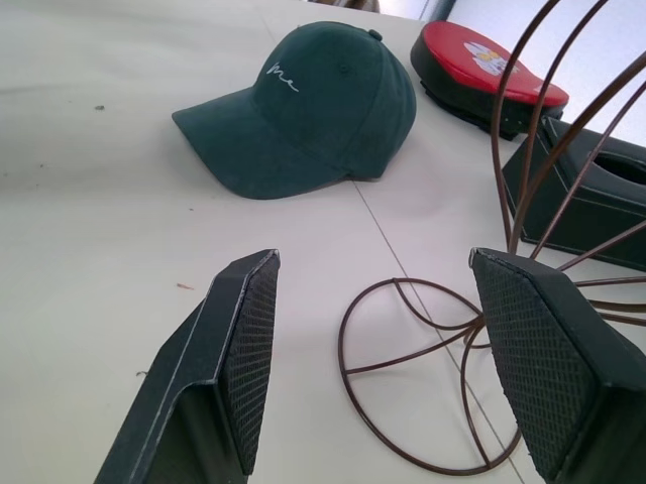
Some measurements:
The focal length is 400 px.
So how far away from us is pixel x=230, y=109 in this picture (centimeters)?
38.4
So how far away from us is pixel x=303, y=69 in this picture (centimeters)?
36.7
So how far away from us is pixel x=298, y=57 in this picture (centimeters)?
36.9
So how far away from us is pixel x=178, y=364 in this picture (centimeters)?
6.1
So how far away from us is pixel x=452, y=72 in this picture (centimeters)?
55.5
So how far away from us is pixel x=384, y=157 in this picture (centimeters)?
41.0
